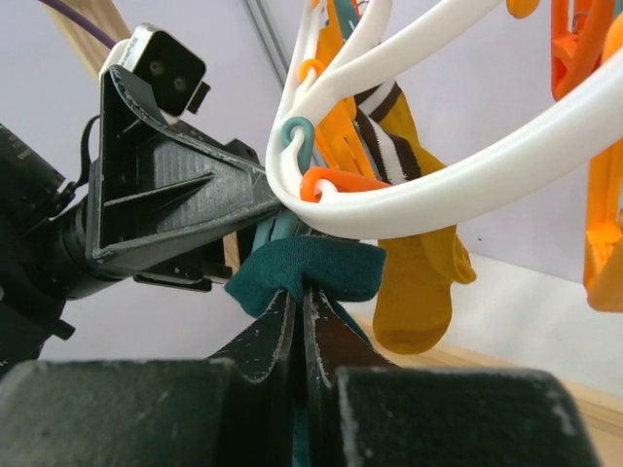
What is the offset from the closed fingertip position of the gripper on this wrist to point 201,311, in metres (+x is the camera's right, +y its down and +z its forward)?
(-0.218, 0.132, 0.622)

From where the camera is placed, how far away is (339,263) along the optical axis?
0.13 meters

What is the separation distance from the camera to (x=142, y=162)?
17.6 cm

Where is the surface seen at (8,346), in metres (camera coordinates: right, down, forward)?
(-0.182, 0.066, 0.227)

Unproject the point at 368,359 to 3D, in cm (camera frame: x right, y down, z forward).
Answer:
(1.1, 2.4, 7.6)

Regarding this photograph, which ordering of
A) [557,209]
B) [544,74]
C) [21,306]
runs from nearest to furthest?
[21,306] → [544,74] → [557,209]

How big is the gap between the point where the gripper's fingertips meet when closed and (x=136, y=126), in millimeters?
108

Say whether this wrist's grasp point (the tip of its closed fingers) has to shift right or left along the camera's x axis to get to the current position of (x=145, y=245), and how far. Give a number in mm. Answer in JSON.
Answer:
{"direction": "left", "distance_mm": 62}

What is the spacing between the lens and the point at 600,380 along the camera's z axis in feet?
1.45

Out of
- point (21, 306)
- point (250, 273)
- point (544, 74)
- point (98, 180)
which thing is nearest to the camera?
point (250, 273)

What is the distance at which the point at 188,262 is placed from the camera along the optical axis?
0.19 meters

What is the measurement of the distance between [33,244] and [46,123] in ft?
1.40

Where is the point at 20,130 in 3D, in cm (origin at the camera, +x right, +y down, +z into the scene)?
(-41.2, -15.0, 53.5)

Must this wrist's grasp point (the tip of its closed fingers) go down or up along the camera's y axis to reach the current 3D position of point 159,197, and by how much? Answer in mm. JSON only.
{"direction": "up", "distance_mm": 37}

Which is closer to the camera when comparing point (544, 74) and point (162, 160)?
point (162, 160)

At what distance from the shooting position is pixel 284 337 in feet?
0.29

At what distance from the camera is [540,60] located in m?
0.42

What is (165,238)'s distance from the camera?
0.15 metres

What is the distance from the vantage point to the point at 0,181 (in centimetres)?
20.2

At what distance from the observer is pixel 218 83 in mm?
685

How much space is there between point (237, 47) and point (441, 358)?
0.62 m

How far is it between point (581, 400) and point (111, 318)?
69.5 centimetres

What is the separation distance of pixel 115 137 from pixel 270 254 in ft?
0.33

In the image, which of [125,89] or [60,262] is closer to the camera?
[125,89]

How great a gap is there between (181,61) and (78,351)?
610 mm

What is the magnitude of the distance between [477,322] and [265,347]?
1.842 ft

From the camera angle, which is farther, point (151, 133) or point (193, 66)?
point (193, 66)
